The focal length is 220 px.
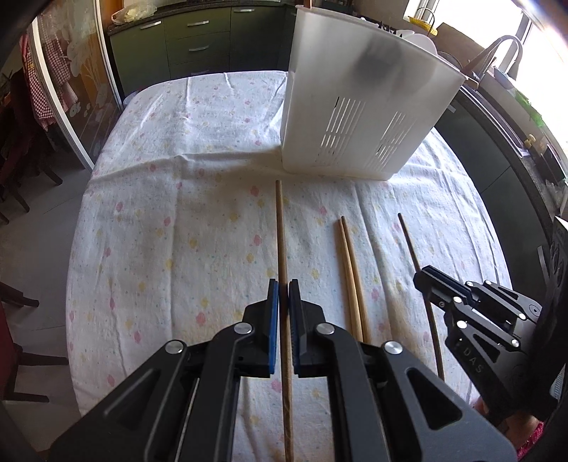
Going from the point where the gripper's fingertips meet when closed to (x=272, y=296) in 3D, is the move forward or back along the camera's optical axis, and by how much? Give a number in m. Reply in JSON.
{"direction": "back", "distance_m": 0.028}

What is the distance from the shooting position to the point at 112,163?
0.650ft

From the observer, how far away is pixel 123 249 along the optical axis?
16.0cm

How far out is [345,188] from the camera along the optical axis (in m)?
0.21

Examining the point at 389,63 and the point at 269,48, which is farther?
the point at 269,48

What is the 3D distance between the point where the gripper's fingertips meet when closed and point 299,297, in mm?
32

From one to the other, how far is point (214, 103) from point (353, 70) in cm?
22.4

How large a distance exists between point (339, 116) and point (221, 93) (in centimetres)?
22.4

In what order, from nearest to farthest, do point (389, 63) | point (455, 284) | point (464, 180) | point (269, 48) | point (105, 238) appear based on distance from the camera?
point (389, 63), point (455, 284), point (105, 238), point (464, 180), point (269, 48)

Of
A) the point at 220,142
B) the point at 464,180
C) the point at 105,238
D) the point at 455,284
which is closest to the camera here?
the point at 455,284

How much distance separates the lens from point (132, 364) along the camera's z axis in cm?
11.9

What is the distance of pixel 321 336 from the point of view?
0.244 ft

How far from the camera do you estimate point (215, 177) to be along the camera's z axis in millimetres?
204

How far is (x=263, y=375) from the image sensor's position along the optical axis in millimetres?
65

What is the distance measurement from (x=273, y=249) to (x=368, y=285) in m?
0.09

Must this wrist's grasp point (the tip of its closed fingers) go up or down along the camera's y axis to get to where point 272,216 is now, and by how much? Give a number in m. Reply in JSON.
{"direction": "up", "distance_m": 0.049}

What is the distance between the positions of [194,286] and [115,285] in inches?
3.03

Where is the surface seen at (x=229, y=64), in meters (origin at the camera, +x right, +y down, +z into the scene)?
(-0.414, -1.331, 1.311)

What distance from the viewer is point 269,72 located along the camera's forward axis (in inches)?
12.85

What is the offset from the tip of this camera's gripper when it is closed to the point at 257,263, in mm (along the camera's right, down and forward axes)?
(-20, -10, 42)

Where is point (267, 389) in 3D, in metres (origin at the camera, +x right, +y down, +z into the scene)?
(-0.011, 0.115, 0.130)

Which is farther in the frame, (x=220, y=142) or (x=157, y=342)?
(x=220, y=142)

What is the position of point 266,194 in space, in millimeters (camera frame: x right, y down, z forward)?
(-15, -36, 202)

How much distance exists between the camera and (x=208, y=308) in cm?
15.2

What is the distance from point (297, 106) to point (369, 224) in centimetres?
12.7

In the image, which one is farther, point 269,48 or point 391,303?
point 269,48

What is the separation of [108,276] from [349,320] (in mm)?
213
